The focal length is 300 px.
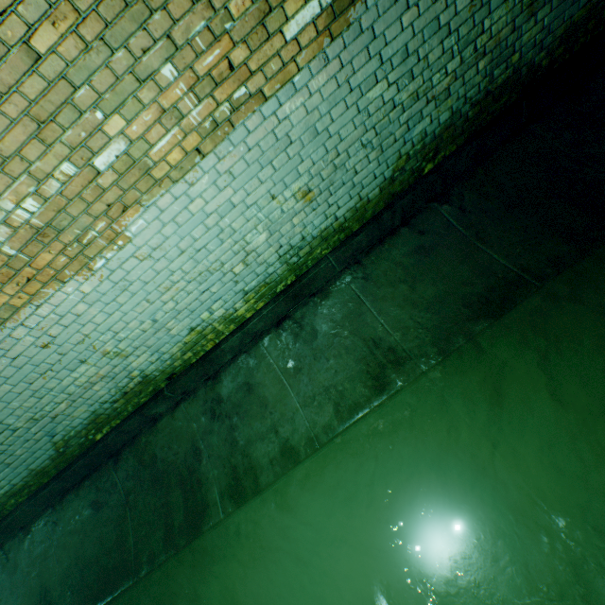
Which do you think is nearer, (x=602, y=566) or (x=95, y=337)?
(x=602, y=566)

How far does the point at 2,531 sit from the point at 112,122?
5.41 metres

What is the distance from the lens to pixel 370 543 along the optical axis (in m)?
2.46

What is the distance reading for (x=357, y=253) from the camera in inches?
136

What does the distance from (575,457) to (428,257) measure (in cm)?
200

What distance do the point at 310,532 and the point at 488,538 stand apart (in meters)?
1.43

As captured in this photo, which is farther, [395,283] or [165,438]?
[165,438]

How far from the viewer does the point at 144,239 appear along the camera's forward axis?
99.7 inches

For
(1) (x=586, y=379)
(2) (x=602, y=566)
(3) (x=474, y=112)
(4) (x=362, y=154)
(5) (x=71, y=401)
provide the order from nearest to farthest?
(2) (x=602, y=566) → (1) (x=586, y=379) → (4) (x=362, y=154) → (3) (x=474, y=112) → (5) (x=71, y=401)

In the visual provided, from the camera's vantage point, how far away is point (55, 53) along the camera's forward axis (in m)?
1.66

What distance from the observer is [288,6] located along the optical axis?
6.47ft

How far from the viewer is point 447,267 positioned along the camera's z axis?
10.3 ft

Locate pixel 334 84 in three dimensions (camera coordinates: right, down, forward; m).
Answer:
(0.25, -1.72, 2.38)

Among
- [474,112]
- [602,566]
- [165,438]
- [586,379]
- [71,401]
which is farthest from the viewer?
[165,438]

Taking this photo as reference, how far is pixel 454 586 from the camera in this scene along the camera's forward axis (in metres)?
2.09

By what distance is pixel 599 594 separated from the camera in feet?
5.84

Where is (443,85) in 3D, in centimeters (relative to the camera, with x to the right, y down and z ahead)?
(128, -197, 275)

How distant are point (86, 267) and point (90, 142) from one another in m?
0.99

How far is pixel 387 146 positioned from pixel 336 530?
3.53m

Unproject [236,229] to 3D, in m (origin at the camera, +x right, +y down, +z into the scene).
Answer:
(-0.61, -0.68, 2.81)

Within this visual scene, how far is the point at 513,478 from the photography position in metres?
2.22

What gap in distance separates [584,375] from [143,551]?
4590 mm

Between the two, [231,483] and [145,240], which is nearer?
[145,240]
